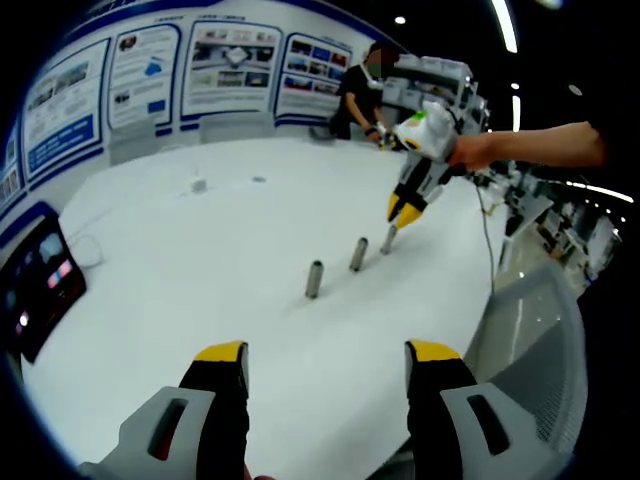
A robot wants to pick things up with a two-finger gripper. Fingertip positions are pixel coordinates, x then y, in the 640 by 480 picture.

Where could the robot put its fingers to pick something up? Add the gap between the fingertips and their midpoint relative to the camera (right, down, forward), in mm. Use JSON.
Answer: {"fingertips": [[338, 251], [377, 261]], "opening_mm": 62, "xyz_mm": [52, 17, 311]}

